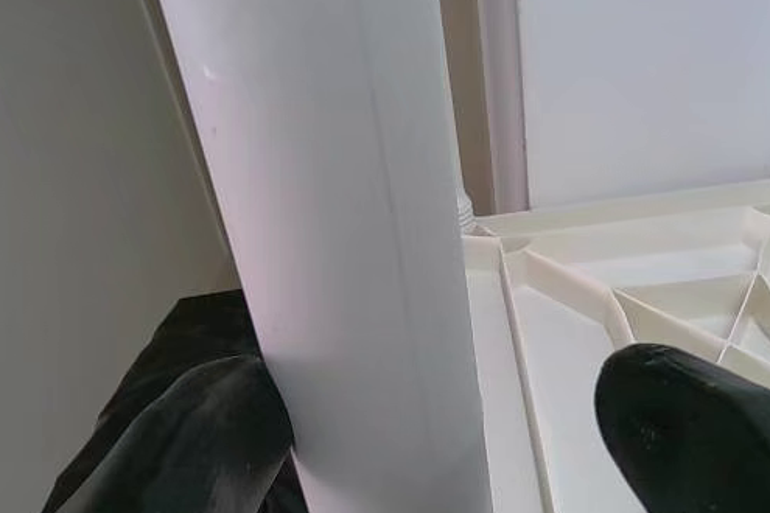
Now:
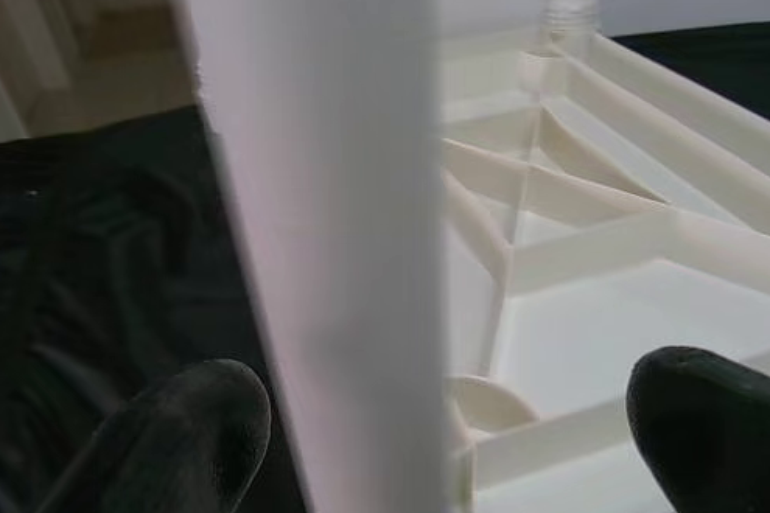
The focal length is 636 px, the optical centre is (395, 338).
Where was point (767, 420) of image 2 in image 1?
on the gripper
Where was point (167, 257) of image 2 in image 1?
hidden
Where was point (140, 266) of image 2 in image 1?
hidden
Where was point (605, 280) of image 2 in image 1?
out of view
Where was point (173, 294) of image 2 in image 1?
hidden
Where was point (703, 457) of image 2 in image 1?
on the gripper
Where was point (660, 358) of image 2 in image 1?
on the gripper
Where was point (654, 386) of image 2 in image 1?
on the gripper
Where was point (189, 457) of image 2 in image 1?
on the gripper
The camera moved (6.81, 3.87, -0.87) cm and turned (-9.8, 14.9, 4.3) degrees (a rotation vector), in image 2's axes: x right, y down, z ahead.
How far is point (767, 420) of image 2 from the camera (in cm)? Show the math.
In image 1: it moves with the camera, so can't triangulate
Depth ≈ 7.1 cm
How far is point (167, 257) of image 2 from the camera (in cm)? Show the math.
In image 1: hidden, so can't triangulate
Depth ≈ 37.5 cm
